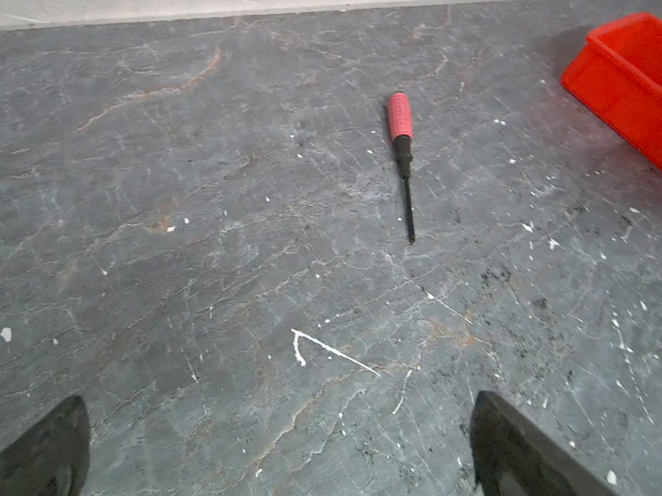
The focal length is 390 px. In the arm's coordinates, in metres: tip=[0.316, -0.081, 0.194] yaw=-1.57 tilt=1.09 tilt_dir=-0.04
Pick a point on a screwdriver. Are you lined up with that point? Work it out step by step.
Screwdriver: at (403, 158)
Going straight down, the gripper lands at: (256, 469)
Error right in the picture ≈ 0.136 m
Error up in the picture ≈ 0.235 m
Picture right, in the arm's axes = (cos(yaw), sin(yaw)) = (cos(-1.57), sin(-1.57)) = (0.001, -1.000)
Picture up, in the arm's axes = (-sin(yaw), cos(yaw)) = (1.000, 0.001)
Move = error right × picture right + error up × picture up = 0.136 × (0.001, -1.000) + 0.235 × (1.000, 0.001) = (0.235, -0.136) m
Goal = tip + move = (0.316, -0.081) + (0.235, -0.136) = (0.551, -0.217) m
Length of the move = √(0.235² + (-0.136)²) = 0.272 m
Lined up (within 0.02 m)? 0.272 ≥ 0.02, so no
